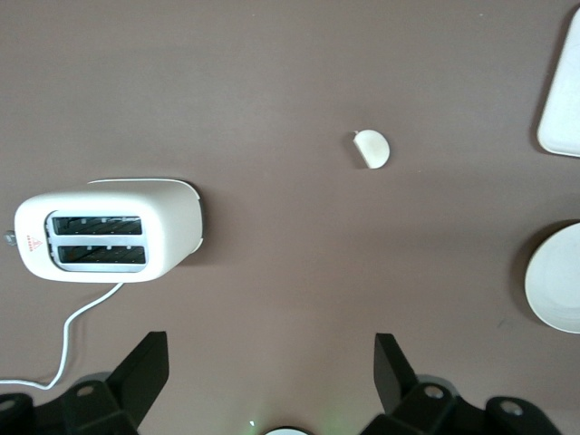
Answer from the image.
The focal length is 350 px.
Q1. Which side, right or left, should the arm veer to deliberately nudge the plate at [557, 276]?
a. left
b. right
A1. b

Q2. Which side edge of the image, left or right, would the plate at [557, 276] reach if pushed sideways along the longest route out?
a. left
b. right
A2. a

